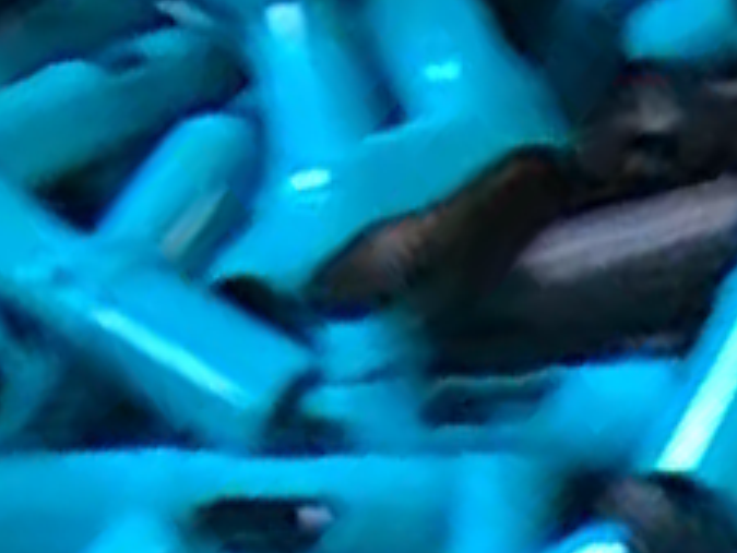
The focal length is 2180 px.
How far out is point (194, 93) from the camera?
0.651 m

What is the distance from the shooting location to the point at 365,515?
52.2cm

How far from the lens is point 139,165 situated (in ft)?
2.059

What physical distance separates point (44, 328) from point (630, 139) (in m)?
0.167

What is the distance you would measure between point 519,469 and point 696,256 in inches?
3.07

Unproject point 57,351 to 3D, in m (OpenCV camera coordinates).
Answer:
(-0.079, 0.019, 0.553)

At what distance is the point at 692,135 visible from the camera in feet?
1.941

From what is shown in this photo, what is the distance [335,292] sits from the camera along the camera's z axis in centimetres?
52.9

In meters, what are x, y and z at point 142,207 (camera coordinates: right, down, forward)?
(-0.062, -0.019, 0.598)

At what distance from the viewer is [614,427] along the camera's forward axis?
0.522m

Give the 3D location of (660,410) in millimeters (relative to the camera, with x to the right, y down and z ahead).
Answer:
(67, 31, 518)

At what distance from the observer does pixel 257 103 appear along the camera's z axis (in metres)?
0.619

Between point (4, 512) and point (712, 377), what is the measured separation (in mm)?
169

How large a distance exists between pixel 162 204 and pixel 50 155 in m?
0.034

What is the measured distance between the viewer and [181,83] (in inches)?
25.48

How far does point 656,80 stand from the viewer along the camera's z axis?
58.9 centimetres
